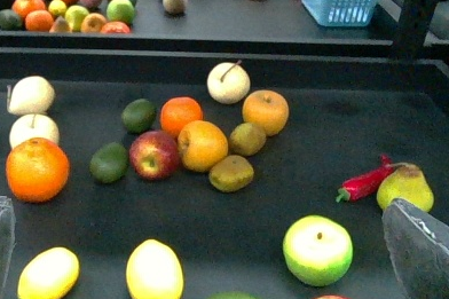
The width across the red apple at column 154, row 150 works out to 8 centimeters.
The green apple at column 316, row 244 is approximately 8 centimeters in width.
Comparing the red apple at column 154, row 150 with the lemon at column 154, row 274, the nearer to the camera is the lemon.
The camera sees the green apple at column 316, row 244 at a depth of 56 centimeters.
